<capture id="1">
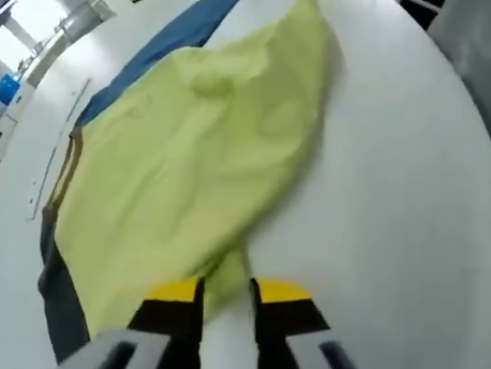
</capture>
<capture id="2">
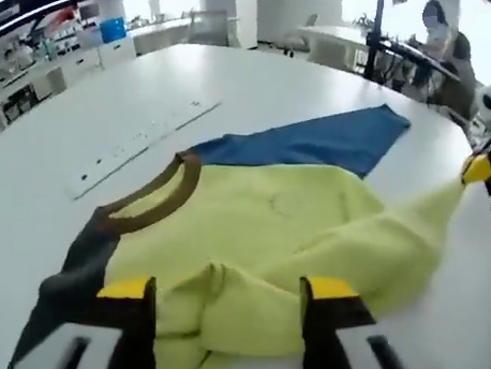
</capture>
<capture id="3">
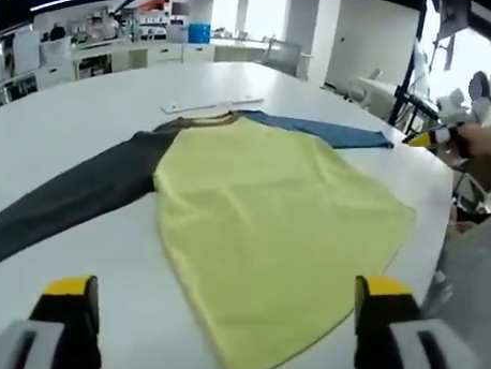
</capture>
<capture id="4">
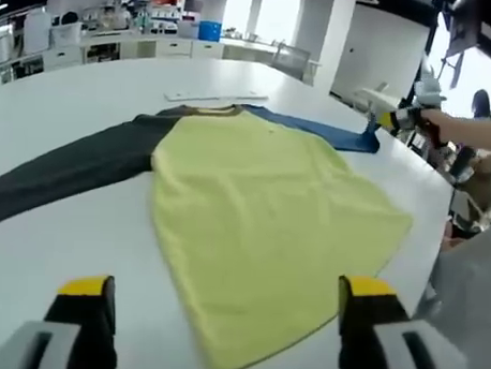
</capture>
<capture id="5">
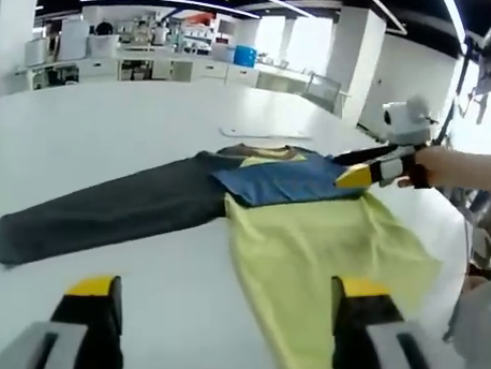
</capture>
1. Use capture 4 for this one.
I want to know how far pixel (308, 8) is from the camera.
134.4 inches
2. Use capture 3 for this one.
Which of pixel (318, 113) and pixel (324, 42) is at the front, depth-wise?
Pixel (318, 113)
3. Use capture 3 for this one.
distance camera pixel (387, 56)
135.6 inches
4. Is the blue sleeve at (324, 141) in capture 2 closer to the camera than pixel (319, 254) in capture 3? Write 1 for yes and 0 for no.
0
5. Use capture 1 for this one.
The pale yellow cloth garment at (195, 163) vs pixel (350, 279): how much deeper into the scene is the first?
2.1 inches
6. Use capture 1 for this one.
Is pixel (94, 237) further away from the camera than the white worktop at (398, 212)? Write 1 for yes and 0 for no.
1
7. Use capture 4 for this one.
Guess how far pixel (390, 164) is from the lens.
19.2 inches
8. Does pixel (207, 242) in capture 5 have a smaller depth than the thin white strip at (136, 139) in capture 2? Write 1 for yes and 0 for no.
1
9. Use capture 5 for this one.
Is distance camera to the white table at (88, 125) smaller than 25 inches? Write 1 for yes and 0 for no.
1
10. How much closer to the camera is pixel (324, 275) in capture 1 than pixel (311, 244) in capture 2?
2.2 inches
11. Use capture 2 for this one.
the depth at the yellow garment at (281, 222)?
8.3 inches
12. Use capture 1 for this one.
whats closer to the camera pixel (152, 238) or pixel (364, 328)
Pixel (364, 328)
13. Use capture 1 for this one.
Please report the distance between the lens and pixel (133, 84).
9.7 inches
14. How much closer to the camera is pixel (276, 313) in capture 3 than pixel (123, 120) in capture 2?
7.0 inches
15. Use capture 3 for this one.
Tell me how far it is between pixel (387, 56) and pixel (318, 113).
183.2 inches
